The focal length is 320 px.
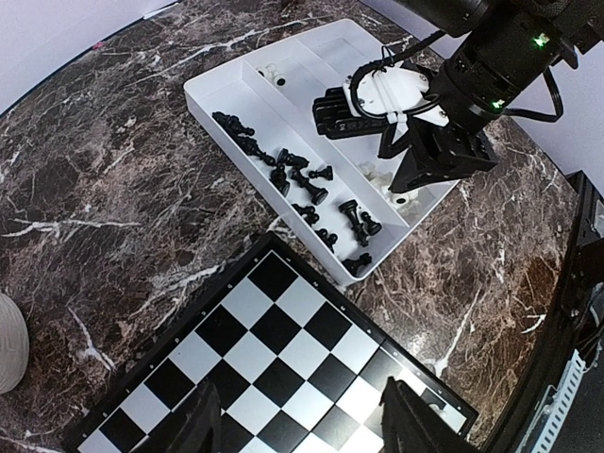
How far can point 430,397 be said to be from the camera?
25.4 centimetres

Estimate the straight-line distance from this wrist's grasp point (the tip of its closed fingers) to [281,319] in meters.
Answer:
0.17

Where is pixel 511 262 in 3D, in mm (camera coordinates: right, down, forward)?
(271, 43, 339)

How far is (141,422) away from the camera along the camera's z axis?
8.25 inches

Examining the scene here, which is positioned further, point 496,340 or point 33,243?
point 496,340

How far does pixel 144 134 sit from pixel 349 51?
0.980 feet

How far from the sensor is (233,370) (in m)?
0.24

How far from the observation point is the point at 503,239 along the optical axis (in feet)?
1.14

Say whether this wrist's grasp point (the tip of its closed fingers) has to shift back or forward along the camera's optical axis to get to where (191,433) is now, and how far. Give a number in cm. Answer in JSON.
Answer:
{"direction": "back", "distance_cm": 2.9}

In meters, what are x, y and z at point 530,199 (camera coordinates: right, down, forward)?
(0.344, -0.041, 0.383)

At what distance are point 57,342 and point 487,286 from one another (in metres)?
0.45

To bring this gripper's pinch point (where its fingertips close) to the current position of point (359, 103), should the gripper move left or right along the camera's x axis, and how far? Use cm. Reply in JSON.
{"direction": "right", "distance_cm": 4.1}

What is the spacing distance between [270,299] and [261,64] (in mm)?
279

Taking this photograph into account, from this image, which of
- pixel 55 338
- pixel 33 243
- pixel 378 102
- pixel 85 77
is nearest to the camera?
pixel 378 102

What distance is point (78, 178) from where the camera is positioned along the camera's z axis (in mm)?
287

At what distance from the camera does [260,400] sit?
234 millimetres

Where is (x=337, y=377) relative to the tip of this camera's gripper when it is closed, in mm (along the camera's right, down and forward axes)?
(34, 71, 158)

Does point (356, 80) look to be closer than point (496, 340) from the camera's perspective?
Yes

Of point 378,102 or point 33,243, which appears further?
point 33,243

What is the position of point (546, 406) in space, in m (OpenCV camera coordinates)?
(0.316, 0.222, 0.275)

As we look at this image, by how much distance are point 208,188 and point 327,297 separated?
0.502 ft

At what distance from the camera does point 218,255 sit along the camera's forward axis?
0.29 meters

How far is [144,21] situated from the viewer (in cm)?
38.2

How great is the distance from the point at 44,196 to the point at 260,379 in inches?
11.24

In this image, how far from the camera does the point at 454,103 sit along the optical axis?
0.662 ft

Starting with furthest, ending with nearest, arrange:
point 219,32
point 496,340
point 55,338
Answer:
point 219,32 → point 496,340 → point 55,338

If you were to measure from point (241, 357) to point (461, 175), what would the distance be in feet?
0.76
